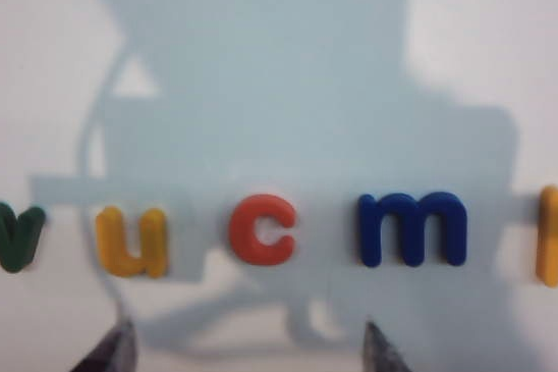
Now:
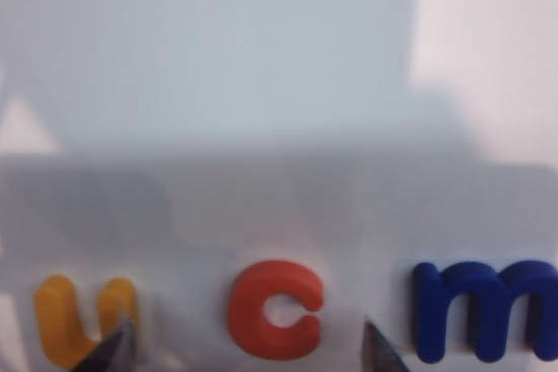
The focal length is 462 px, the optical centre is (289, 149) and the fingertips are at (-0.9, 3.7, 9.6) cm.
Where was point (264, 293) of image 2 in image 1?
[254, 217]
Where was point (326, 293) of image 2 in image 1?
[297, 215]
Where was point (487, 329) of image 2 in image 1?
[409, 241]
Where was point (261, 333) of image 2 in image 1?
[252, 246]
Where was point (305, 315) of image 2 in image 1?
[283, 233]
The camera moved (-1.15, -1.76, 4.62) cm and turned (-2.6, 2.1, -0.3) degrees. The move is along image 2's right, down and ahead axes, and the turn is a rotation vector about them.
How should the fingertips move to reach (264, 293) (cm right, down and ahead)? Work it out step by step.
Same point in image 1: (254, 217)
Lens distortion: small
With the camera's turn undone = (254, 217) rotated by (2.6, -2.1, 0.3) degrees = (237, 196)
Parallax in y = 196 − 293 = -97 px
Pixels from centre = 196 − 149 = 47 px
Depth = (focal length × move down − pixels from centre × move ahead) / parallax = (462 × (-1.76) − 47 × 4.62) / (-97) = (-813.12 − 217.14) / (-97) = -1030.26 / (-97) = 10.6 cm
Right of the camera = (x − centre x) × depth / focal length = (264 − 289) × 10.6 / 462 = -0.6 cm
Down from the camera = (y − centre y) × depth / focal length = (293 − 149) × 10.6 / 462 = 3.3 cm
Offset = (right, down, depth) − fingertips = (-0.6, 3.3, 10.6) − (-0.9, 3.7, 9.6) = (0.3, -0.4, 1.0) cm
Is that point where the fingertips would close? maybe
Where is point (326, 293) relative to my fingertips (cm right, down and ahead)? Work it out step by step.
Same point in image 1: (297, 215)
Lens distortion: small
With the camera's turn undone = (297, 215) rotated by (2.6, -2.1, 0.3) degrees = (280, 194)
Parallax in y = 194 − 293 = -99 px
Pixels from centre = 194 − 149 = 45 px
Depth = (focal length × move down − pixels from centre × move ahead) / parallax = (462 × (-1.76) − 45 × 4.62) / (-99) = (-813.12 − 207.9) / (-99) = -1021.02 / (-99) = 10.3 cm
Right of the camera = (x − centre x) × depth / focal length = (326 − 289) × 10.3 / 462 = 0.8 cm
Down from the camera = (y − centre y) × depth / focal length = (293 − 149) × 10.3 / 462 = 3.2 cm
Offset = (right, down, depth) − fingertips = (0.8, 3.2, 10.3) − (-0.9, 3.7, 9.6) = (1.7, -0.5, 0.7) cm
Is that point where the fingertips would close? maybe
